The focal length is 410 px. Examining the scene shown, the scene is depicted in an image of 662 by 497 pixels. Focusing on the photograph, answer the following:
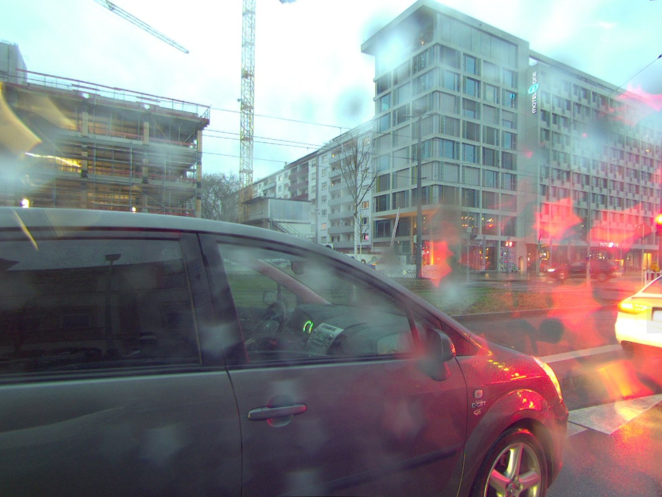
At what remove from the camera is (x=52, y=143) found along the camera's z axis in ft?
118

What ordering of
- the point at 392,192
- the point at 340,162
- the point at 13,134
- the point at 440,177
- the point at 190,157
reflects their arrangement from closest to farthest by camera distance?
the point at 340,162 < the point at 13,134 < the point at 190,157 < the point at 440,177 < the point at 392,192

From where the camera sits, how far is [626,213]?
3095 inches

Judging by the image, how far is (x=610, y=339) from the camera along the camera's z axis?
5.72 m

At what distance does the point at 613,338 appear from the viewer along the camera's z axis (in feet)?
18.8

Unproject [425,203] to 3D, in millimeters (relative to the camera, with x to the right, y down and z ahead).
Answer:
(13016, -6013, 56407)

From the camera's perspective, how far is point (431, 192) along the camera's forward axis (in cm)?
5599

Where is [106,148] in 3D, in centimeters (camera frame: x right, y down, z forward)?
(-2306, -983, 4159)

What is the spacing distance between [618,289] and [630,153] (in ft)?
303

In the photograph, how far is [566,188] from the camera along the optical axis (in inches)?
2674

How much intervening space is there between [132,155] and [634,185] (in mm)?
88125

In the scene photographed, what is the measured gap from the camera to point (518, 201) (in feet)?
212

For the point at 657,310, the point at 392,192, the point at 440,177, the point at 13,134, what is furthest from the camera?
the point at 392,192

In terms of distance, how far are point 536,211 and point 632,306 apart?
211ft

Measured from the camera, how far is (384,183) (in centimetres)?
6491

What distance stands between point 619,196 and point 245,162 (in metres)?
68.2

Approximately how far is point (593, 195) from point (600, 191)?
295 centimetres

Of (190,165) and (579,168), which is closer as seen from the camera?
(190,165)

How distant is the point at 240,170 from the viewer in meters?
65.6

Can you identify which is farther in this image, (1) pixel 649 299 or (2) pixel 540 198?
(2) pixel 540 198

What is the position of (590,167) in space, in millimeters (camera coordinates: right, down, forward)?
(45085, -13448, 71666)

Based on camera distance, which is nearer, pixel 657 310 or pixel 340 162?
pixel 657 310

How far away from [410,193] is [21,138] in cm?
4601
